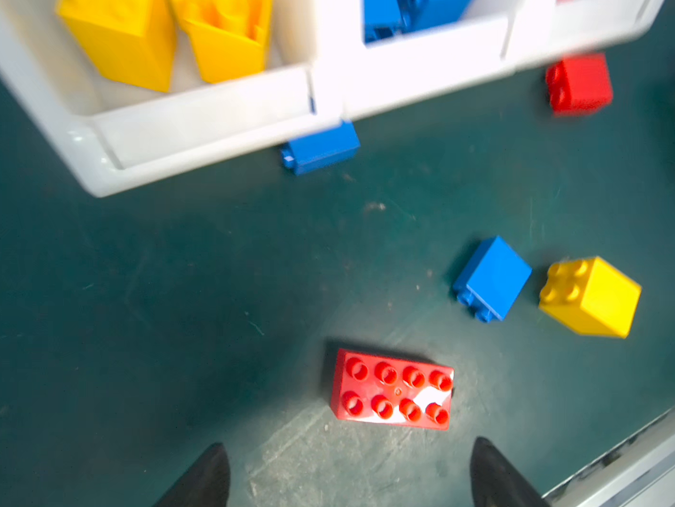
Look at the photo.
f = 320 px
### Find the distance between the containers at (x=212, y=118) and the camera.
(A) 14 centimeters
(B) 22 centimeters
A

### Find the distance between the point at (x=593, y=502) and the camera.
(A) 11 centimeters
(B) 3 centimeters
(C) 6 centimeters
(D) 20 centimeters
D

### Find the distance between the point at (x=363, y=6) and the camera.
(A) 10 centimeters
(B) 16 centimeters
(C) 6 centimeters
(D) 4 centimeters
B

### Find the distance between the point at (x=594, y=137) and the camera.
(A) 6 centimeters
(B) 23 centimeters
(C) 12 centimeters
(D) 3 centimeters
B

